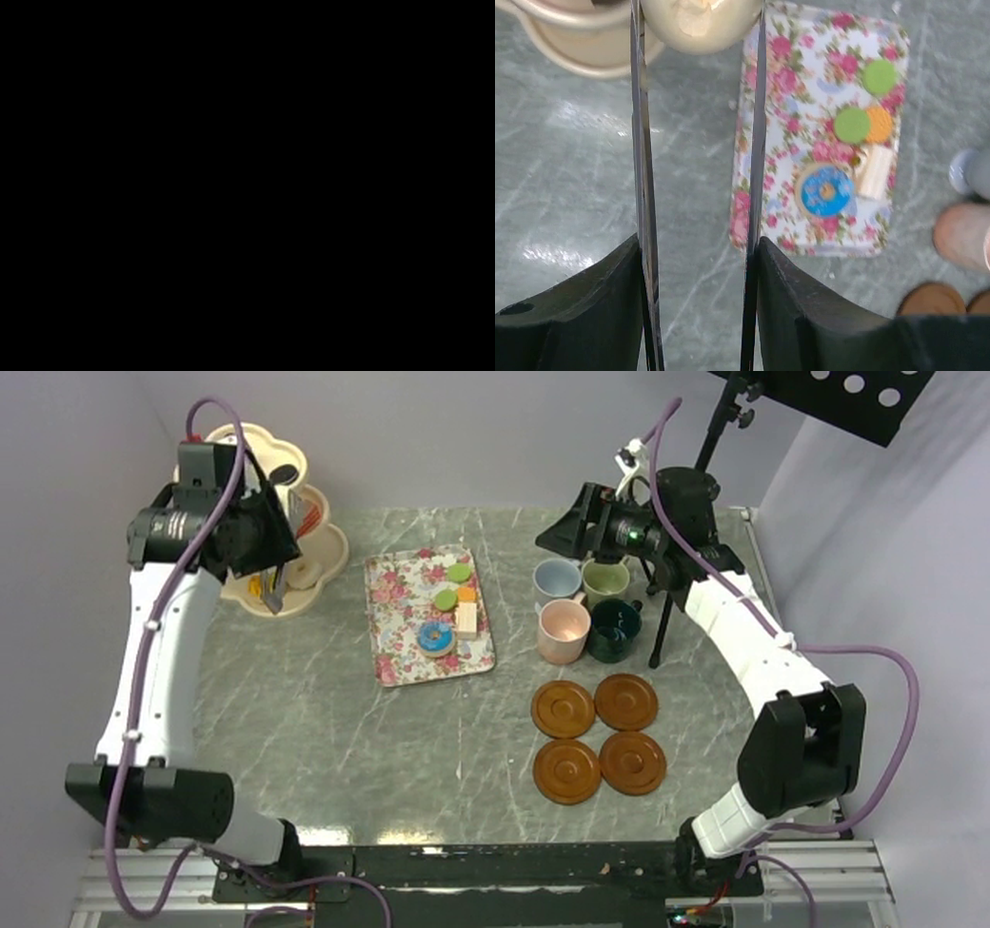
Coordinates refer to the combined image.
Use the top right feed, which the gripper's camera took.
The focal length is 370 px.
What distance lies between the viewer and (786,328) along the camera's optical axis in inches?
3.02

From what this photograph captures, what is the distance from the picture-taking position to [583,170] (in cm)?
40.9

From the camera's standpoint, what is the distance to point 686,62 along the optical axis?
431 mm

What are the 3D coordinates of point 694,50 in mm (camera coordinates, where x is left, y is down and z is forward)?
(24, -66, 182)

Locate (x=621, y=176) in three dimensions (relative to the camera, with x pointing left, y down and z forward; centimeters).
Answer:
(14.0, -1.0, 42.0)

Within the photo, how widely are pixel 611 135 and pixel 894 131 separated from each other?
35.2 centimetres

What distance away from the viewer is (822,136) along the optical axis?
477 mm

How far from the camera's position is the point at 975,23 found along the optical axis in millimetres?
530

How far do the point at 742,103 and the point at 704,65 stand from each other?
6.1 centimetres

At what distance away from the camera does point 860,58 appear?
484 mm

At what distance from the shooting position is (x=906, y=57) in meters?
0.49

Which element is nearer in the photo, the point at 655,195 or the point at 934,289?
the point at 655,195

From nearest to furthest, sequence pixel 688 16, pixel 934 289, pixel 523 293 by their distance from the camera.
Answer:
pixel 688 16, pixel 523 293, pixel 934 289

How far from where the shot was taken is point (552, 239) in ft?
1.33

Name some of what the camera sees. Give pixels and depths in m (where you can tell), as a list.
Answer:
- stand (569, 37)
- cream doughnut (698, 5): 0.170 m

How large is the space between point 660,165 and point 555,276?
0.17m

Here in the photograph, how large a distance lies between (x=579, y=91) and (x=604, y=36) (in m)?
0.07

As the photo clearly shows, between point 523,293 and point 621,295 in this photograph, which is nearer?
point 621,295
